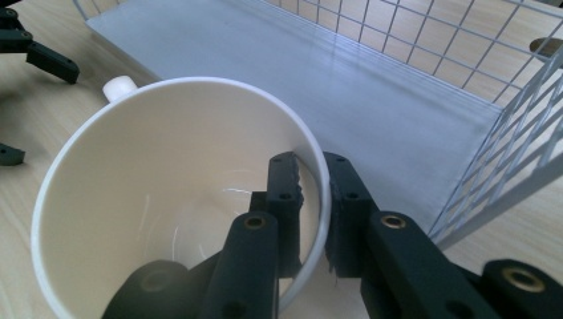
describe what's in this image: Black gripper fingers are closed around the rim of a cream mug, with a grey wire-sided rack behind it on a light wood-look surface.
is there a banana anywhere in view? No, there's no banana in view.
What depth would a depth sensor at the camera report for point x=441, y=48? 29.1 cm
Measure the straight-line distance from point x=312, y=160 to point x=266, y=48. 21.5 cm
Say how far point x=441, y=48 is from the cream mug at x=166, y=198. 29.4 cm
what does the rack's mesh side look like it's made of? It looks like metal wire.
